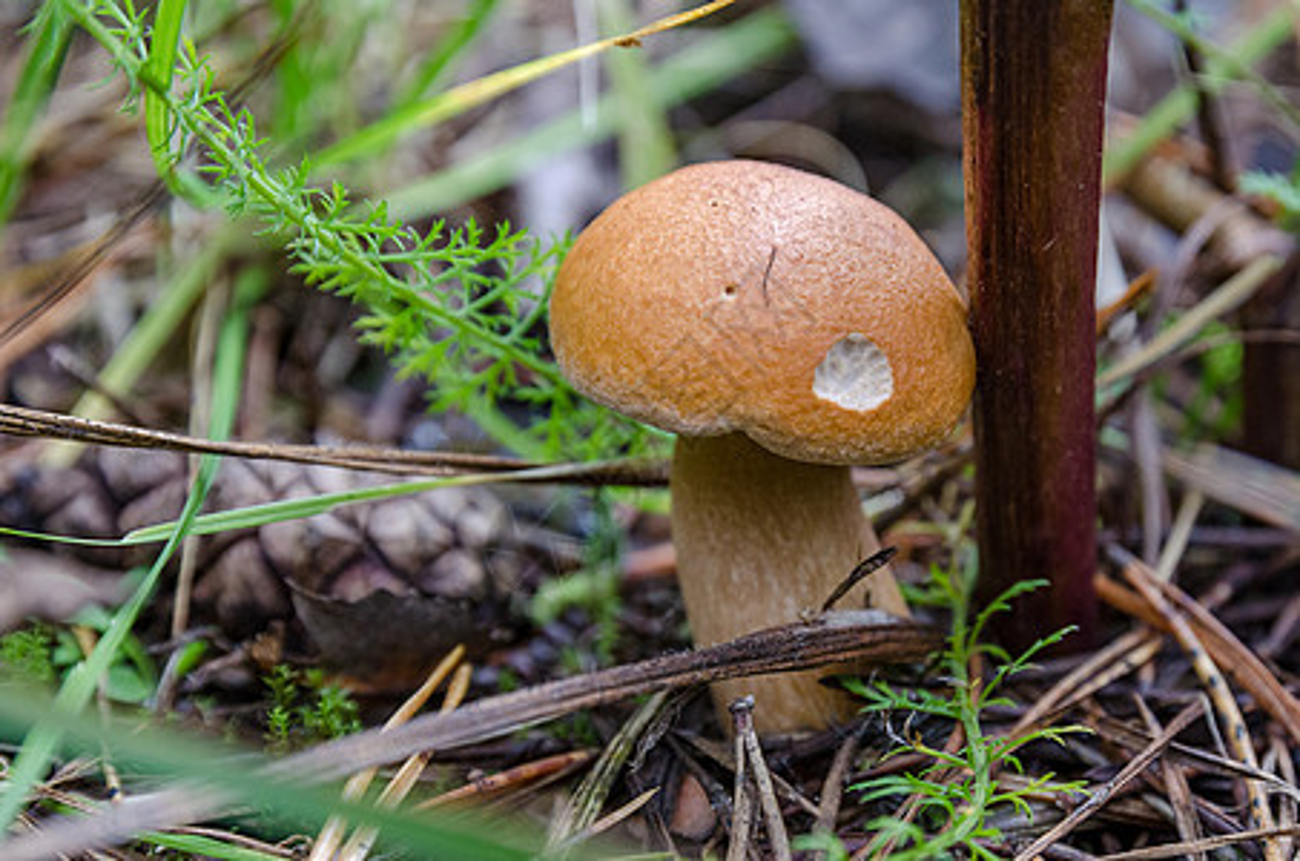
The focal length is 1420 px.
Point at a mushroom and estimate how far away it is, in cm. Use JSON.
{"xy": [764, 386], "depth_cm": 16.7}
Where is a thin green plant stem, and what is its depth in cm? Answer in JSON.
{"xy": [340, 497], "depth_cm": 18.9}
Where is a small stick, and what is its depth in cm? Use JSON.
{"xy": [512, 779], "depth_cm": 18.9}
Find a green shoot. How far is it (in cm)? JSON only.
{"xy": [305, 710], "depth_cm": 19.5}
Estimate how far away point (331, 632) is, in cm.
20.8
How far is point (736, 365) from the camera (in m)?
0.17
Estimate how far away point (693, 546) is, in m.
0.20
